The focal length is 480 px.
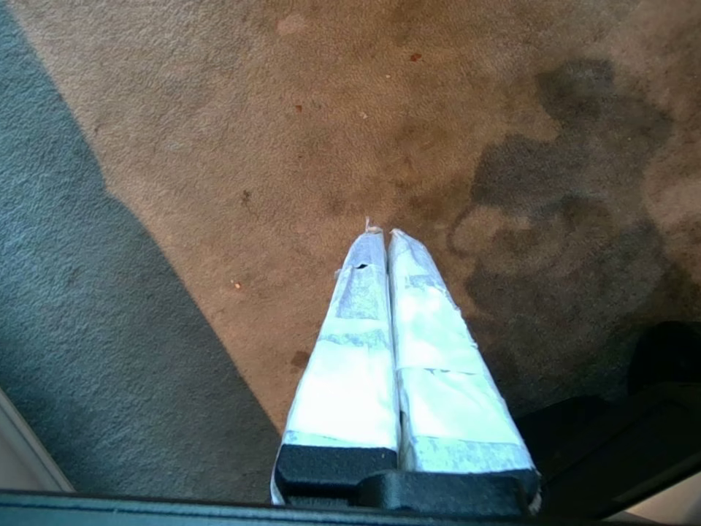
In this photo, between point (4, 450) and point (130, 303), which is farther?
point (130, 303)

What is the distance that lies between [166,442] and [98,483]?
0.367 ft

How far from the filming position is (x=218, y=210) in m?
0.506

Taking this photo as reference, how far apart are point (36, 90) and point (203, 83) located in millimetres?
176

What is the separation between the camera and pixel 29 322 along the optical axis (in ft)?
1.775

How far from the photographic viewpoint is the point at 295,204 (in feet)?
1.653

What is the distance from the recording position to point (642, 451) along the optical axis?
12.36 inches

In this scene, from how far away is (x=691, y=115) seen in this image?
0.478 metres

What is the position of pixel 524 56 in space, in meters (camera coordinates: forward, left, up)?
(0.469, -0.170, 0.201)

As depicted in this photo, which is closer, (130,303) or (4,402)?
(4,402)

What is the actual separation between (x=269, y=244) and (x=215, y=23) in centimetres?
22.6

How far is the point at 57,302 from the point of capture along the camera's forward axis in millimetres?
534

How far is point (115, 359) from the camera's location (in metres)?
0.547

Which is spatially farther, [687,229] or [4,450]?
[687,229]

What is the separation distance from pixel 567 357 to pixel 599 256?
0.118 metres

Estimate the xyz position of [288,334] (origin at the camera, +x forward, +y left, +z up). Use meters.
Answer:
(0.535, 0.070, -0.082)

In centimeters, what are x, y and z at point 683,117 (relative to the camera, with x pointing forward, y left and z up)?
(47.8, -33.1, 14.4)

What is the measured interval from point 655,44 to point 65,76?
0.587 meters

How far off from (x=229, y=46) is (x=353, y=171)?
0.570ft

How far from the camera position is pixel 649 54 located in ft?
1.528

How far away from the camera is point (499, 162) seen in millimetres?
491
